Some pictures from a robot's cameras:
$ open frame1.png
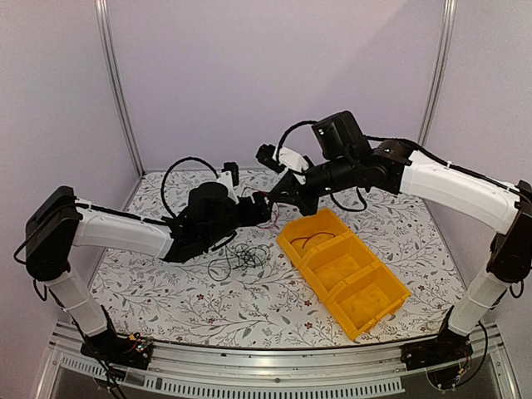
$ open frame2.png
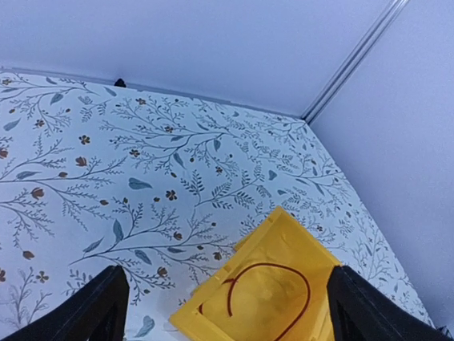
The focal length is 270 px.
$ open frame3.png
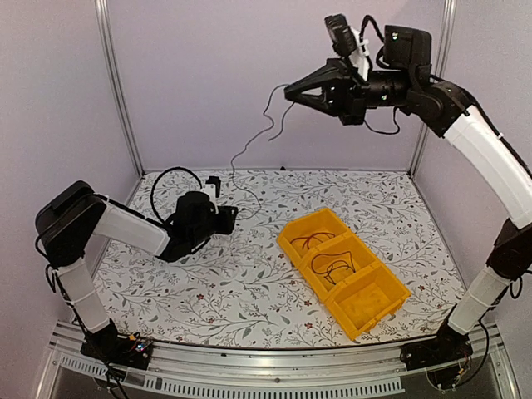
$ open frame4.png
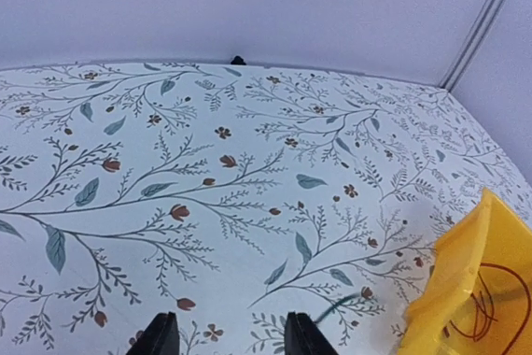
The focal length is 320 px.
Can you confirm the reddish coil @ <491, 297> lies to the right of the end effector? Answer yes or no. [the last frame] yes
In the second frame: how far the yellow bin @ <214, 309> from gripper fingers ~214 millimeters
